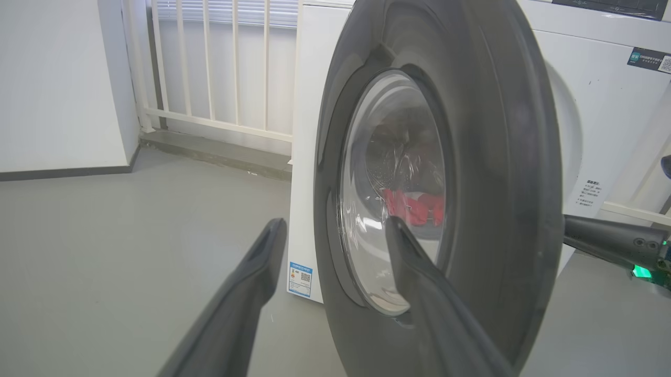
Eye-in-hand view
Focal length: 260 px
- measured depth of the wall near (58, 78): 101 cm
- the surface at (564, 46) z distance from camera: 37 cm
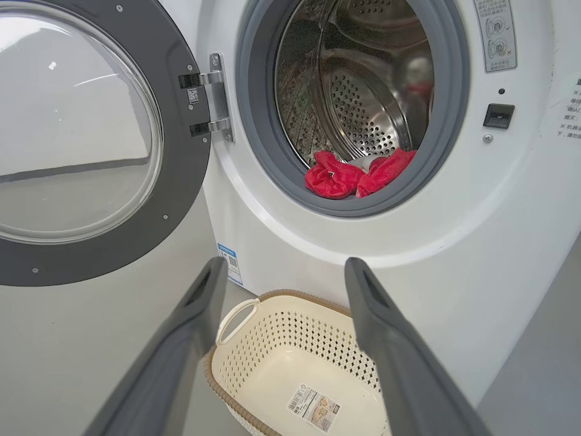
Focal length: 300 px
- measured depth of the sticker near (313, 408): 50 cm
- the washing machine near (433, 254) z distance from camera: 38 cm
